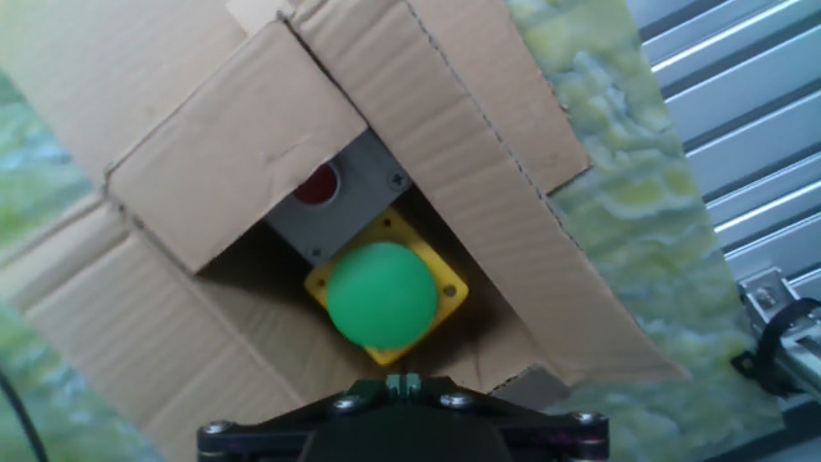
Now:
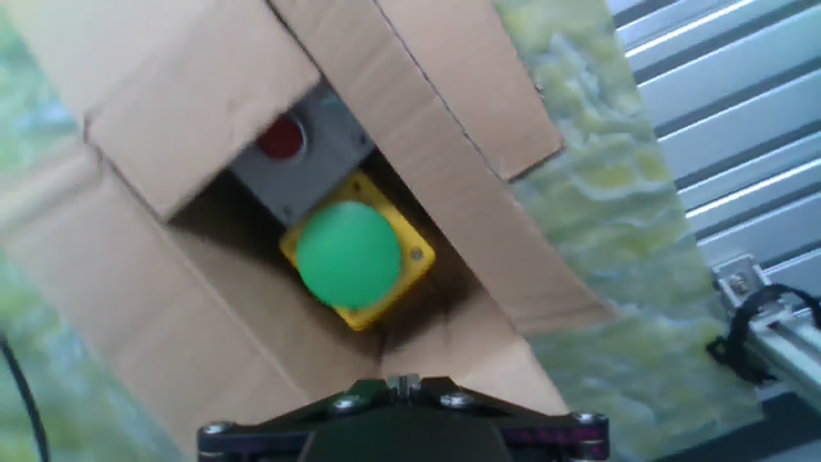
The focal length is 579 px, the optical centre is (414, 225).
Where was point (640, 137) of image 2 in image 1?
[669, 153]
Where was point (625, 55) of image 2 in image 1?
[651, 70]
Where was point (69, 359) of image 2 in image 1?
[76, 396]
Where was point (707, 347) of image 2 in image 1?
[732, 360]
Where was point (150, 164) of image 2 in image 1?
[180, 222]
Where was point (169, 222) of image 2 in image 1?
[199, 274]
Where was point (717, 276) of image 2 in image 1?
[745, 290]
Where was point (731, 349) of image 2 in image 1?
[759, 364]
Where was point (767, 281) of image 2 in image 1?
[796, 295]
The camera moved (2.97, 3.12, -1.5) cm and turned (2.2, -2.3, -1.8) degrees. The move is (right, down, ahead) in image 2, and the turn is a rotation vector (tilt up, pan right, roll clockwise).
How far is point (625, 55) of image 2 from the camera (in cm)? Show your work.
Match in image 1: (651, 70)
Lens distortion: small
With the camera's turn undone = (651, 70) rotated by (-2.2, 2.3, 1.8) degrees = (681, 99)
Shift in x = 681 − 625 = 56 px
Pixels from centre = 681 − 414 = 267 px
Depth = (focal length × move right − pixels from centre × move ahead) / shift = (579 × 2.97 − 267 × (-1.5)) / 56 = (1719.63 − (-400.5)) / 56 = 2120.13 / 56 = 37.9 cm
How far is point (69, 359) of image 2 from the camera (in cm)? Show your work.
Match in image 1: (76, 396)
Lens distortion: small
With the camera's turn undone = (76, 396) rotated by (-2.2, 2.3, 1.8) degrees = (97, 406)
Shift in y = 406 − 359 = 47 px
Pixels from centre = 406 − 225 = 181 px
Depth = (focal length × move down − pixels from centre × move ahead) / shift = (579 × 3.12 − 181 × (-1.5)) / 47 = (1806.48 − (-271.5)) / 47 = 2077.98 / 47 = 44.2 cm
